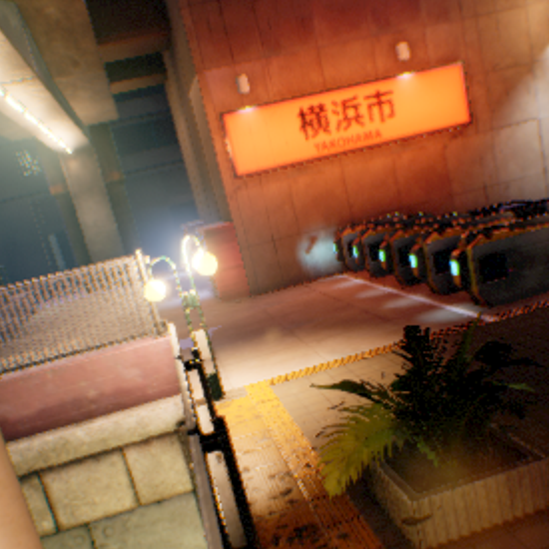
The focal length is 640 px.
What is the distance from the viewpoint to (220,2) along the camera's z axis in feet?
55.6

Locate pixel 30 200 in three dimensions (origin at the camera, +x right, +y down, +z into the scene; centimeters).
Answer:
(-1456, -416, 3977)

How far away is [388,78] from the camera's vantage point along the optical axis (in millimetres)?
17665

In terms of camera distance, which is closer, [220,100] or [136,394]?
[136,394]

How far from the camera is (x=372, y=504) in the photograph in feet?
16.5

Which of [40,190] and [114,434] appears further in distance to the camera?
[40,190]

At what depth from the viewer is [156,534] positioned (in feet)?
30.7

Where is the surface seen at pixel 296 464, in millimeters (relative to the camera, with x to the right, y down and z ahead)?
(225, 1901, 6140)

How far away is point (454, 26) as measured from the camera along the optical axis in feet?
59.3

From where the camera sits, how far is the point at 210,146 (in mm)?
18014

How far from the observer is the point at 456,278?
1060 cm

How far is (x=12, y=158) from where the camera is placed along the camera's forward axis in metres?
39.4

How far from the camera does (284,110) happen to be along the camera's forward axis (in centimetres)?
1722

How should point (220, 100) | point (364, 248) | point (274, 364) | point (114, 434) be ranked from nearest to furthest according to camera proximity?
point (114, 434)
point (274, 364)
point (364, 248)
point (220, 100)

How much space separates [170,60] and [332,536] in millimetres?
20678

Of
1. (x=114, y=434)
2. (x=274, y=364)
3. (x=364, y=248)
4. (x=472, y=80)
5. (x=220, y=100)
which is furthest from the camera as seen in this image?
(x=472, y=80)

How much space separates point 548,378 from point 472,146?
1280 centimetres

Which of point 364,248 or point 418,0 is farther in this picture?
point 418,0

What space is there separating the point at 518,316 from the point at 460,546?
5.96 metres

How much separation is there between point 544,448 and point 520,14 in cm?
1624

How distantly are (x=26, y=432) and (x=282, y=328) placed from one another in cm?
527

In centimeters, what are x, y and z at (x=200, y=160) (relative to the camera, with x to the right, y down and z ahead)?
(-238, -359, 2174)

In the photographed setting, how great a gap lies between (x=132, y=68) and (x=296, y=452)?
21.7 m
